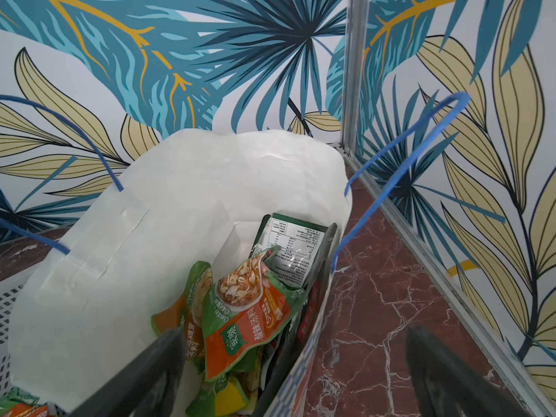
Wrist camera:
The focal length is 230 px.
the packet near (252, 304) distance along gripper axis: 17 cm
lateral correction for the packet near (252, 304): Left
